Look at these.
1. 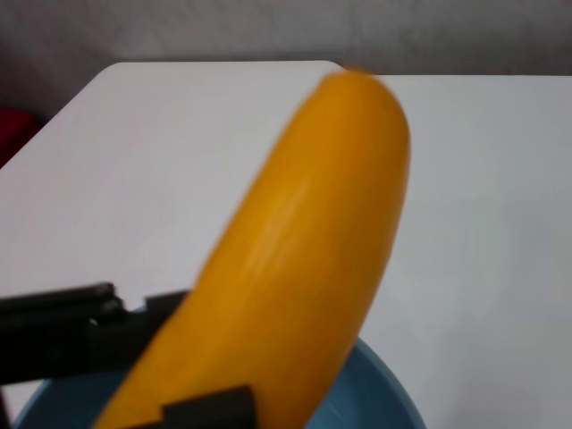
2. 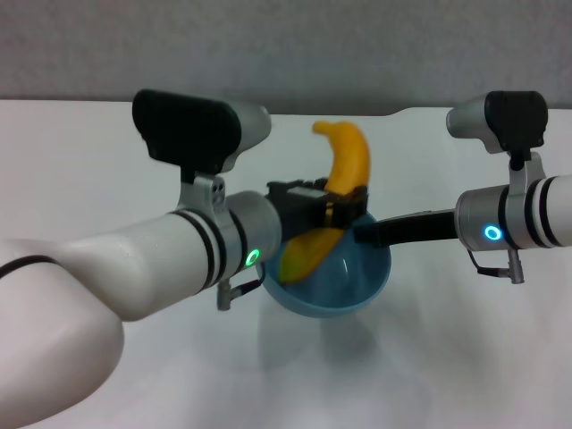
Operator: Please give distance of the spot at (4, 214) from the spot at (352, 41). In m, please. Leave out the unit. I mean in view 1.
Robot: 0.351
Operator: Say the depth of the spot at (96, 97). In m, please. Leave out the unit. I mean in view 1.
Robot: 0.587
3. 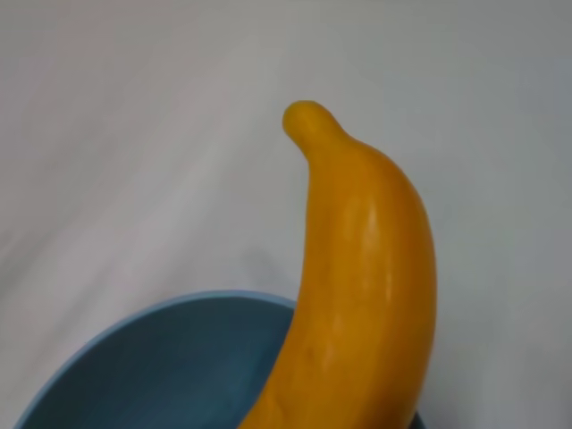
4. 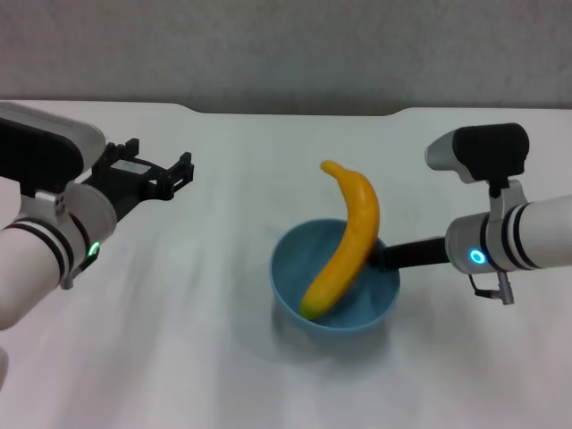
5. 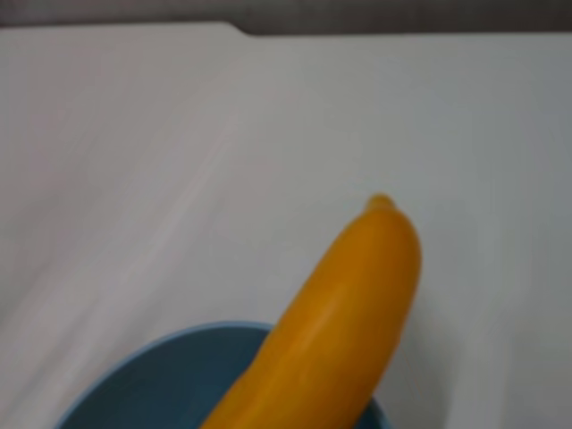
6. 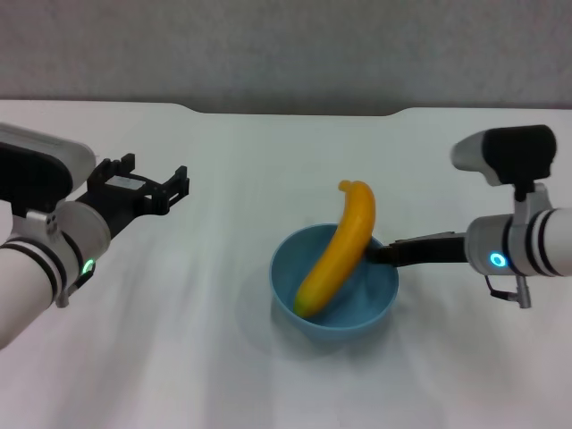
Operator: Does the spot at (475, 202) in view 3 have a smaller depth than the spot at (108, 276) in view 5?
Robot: Yes.
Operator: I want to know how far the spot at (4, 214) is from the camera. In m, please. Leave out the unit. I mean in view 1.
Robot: 0.483
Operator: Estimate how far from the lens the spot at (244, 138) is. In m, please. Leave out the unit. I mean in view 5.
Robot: 0.393
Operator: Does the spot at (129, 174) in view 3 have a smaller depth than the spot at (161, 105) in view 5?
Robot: Yes.
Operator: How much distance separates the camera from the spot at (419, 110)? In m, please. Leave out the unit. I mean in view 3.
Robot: 0.331
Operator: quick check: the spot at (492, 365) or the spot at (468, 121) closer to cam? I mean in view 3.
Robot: spot at (492, 365)
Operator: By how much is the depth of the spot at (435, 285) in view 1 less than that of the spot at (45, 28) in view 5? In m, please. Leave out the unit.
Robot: 0.246
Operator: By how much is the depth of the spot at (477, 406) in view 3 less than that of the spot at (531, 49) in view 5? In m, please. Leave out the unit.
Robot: 0.141
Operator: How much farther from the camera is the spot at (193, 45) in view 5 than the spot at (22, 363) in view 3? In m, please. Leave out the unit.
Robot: 0.189
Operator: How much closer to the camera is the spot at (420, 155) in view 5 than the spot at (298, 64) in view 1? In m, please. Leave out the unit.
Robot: 0.187
